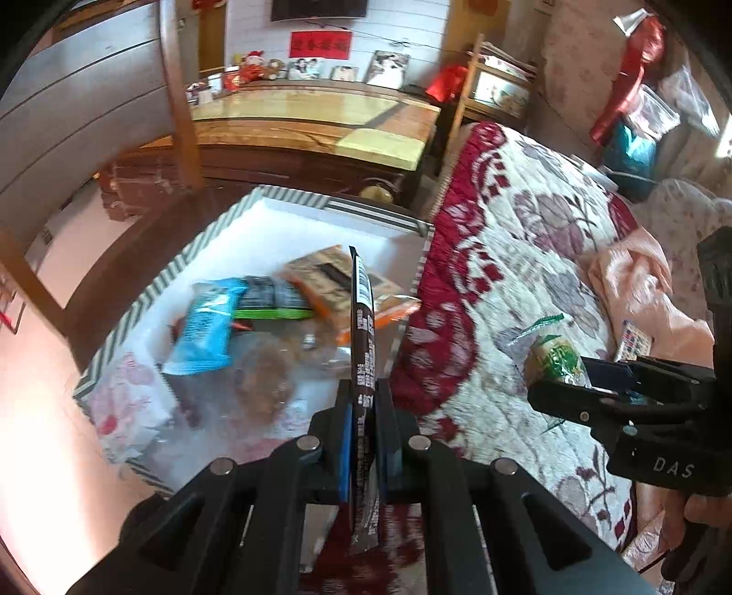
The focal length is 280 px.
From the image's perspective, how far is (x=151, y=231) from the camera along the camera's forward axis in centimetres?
30.2

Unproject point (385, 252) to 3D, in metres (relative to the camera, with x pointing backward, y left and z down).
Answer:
(-0.301, -0.025, -0.069)

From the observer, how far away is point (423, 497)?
0.218 ft

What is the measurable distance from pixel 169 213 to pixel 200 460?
35.7cm

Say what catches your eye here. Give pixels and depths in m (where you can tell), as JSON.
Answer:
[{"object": "blue packet", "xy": [206, 330], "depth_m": 0.162}, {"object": "thin dark wrapper", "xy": [364, 330], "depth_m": 0.121}, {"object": "striped box", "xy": [137, 302], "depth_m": 0.190}, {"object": "pink cloth", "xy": [641, 284]}, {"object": "orange-trimmed packet", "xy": [330, 279], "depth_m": 0.222}, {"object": "wooden table", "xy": [311, 119], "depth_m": 0.585}]

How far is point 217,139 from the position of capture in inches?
20.52

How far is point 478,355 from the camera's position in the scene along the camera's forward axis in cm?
24.5

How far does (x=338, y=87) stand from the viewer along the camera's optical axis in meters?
1.21

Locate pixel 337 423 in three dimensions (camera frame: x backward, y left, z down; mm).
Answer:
(-89, 8, 36)

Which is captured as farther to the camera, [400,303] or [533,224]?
[533,224]

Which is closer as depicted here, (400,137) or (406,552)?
(406,552)

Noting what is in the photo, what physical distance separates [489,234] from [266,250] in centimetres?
31.6

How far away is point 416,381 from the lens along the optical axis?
23.6 cm

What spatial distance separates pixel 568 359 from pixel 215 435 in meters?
0.23

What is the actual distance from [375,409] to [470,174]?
0.49 m

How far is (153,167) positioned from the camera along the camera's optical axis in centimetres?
64.8

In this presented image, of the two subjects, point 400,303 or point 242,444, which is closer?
point 242,444

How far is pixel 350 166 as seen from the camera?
0.54 metres
